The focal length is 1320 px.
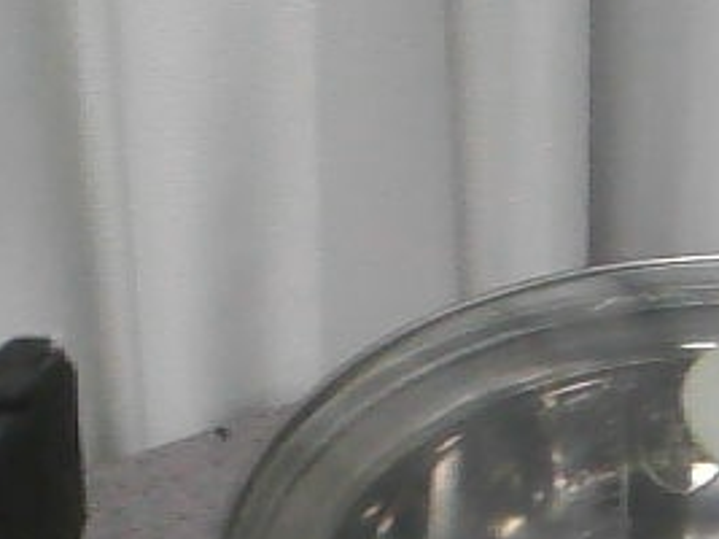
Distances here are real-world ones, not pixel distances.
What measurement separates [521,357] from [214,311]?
244mm

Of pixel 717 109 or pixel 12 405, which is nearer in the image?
pixel 12 405

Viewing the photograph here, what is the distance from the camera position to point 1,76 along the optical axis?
1.630ft

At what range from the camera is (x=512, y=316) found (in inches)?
13.46

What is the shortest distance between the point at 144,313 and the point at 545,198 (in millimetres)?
194

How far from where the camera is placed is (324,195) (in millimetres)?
555

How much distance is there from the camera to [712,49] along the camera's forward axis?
657mm

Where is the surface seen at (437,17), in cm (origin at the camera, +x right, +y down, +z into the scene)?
(3.3, -10.7, 55.5)

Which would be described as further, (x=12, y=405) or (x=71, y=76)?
(x=71, y=76)

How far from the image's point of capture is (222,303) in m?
0.565

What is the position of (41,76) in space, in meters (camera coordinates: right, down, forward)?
(-0.121, -0.074, 0.510)

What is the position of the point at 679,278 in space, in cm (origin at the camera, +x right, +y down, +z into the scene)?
(8.5, 0.3, 35.2)

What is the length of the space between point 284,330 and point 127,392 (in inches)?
2.75

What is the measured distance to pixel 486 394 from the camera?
336 millimetres

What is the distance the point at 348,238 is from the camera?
0.569 metres

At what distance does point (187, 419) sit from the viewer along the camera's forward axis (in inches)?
22.58

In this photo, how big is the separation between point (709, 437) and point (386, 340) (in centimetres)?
11.1

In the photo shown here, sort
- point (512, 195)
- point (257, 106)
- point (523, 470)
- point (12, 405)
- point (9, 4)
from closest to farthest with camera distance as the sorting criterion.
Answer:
point (12, 405) < point (523, 470) < point (9, 4) < point (257, 106) < point (512, 195)

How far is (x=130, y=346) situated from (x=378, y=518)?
278 millimetres

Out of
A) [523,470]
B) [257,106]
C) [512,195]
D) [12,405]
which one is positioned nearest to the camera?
[12,405]

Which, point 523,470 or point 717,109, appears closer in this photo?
point 523,470

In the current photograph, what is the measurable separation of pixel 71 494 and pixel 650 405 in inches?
10.46

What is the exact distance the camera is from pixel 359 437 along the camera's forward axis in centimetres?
30.8
